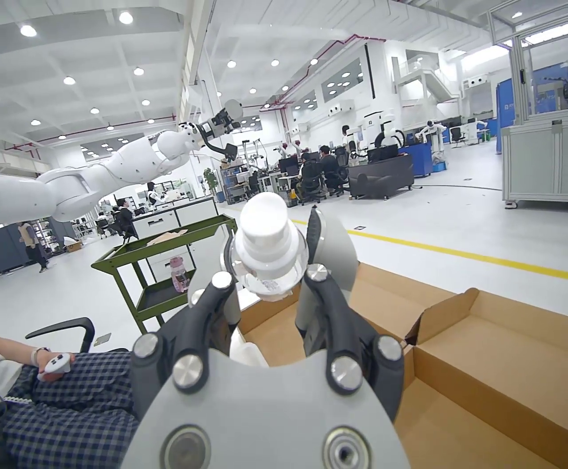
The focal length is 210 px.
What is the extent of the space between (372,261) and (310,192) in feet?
9.465

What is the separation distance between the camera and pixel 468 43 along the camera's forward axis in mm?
3851

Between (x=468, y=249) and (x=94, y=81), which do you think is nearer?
(x=468, y=249)

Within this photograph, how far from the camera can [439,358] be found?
28.9 cm

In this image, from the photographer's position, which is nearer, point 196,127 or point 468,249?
point 196,127

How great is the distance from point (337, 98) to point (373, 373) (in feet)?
21.197

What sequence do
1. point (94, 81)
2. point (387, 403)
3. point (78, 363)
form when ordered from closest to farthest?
point (387, 403) < point (78, 363) < point (94, 81)

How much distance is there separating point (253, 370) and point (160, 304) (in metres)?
1.243

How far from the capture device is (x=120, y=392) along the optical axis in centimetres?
57.4

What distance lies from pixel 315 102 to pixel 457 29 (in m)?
3.236

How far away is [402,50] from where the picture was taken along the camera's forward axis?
4125 mm

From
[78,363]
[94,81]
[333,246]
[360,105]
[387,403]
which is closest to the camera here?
[387,403]

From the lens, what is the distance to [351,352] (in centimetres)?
6.2

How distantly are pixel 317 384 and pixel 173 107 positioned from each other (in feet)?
24.267

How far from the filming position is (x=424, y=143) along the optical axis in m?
3.755

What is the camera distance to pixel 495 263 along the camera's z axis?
1.305 meters

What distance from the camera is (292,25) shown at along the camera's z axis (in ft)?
9.894

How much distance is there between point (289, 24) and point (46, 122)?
6.006 meters

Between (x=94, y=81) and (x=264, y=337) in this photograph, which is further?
(x=94, y=81)

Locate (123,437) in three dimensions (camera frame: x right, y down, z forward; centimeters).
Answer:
(-35.0, 49.0, 44.2)

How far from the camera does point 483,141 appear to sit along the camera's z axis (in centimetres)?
495.2

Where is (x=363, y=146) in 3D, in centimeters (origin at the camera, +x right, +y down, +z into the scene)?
(165.7, -149.8, 393.6)

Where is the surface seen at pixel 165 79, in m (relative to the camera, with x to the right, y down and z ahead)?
(-2.429, -3.237, 4.560)
